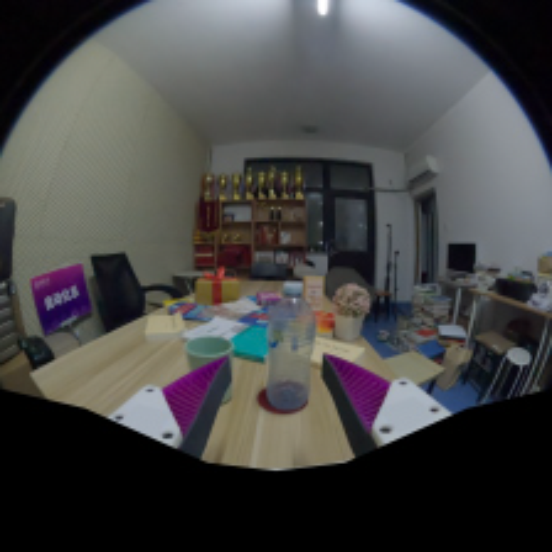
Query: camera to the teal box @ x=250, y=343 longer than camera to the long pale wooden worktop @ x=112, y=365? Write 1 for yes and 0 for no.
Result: 1
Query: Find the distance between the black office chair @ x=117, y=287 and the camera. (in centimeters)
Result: 133.8 cm
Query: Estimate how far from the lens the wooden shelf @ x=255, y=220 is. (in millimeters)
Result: 3218 mm
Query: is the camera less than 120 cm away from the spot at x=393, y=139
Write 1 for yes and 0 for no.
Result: 0
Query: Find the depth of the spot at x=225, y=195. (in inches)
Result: 130.5 in
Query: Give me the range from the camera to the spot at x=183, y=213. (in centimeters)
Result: 290.6 cm
